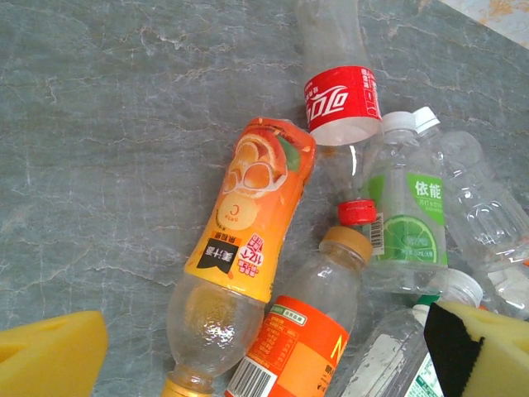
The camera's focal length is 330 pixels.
[request] What's the along-axis gap between the gripper tips and the red-labelled bottle at pixel (340, 102)?
[reply] 19.6 centimetres
[request] aligned with the red-labelled bottle at pixel (340, 102) within 4.2 centimetres?
[reply] no
[request] Which side of the fingers is the orange-yellow bottle at pixel (252, 215) on, and how far over?
[reply] left by 0.8 centimetres
[request] How far to go forward till I'm level with the lime bottle at pixel (409, 224)?
[reply] 15.2 centimetres
[request] Determine if the lime bottle at pixel (409, 224) is positioned left of the end effector.
[reply] no
[request] Depth to the orange-yellow bottle at pixel (252, 215), please.
[reply] 21.2 centimetres
